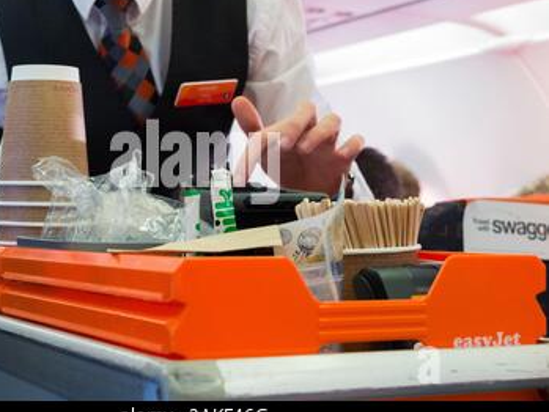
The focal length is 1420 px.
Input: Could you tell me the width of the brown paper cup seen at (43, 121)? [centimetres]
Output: Around 8.6cm across.
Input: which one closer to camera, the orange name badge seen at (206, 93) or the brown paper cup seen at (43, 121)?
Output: I'd say the brown paper cup.
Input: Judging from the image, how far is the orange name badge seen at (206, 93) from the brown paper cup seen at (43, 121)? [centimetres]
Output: Around 42.1cm.
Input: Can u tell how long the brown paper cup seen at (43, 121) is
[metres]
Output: Approximately 0.124m.
